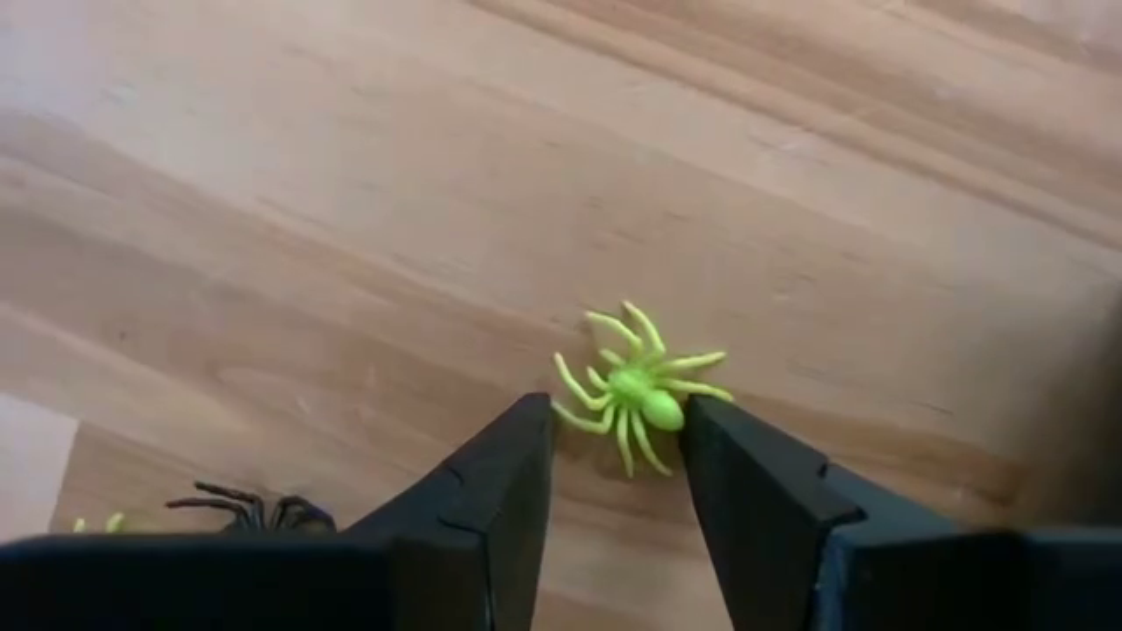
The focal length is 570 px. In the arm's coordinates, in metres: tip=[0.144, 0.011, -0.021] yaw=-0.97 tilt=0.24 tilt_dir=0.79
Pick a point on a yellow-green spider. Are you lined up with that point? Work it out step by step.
Yellow-green spider: pixel (635, 389)
Going straight down, the gripper lands at: (625, 411)
Error right in the image: about 0.002 m
Error up in the image: about 0.005 m
Image right, in the arm's axes = (cos(yaw), sin(yaw)) = (cos(-0.97), sin(-0.97)) = (0.565, -0.825)
Image up, in the arm's axes = (-sin(yaw), cos(yaw)) = (0.825, 0.565)
Move = error right * image right + error up * image up = 0.002 * (0.565, -0.825) + 0.005 * (0.825, 0.565) = (0.005, 0.001) m
Target = tip + move = (0.144, 0.011) + (0.005, 0.001) = (0.149, 0.012) m
Length of the move = sqrt(0.005^2 + 0.001^2) = 0.005 m
Lined up (within 0.02 m)? 0.005 < 0.02, so yes
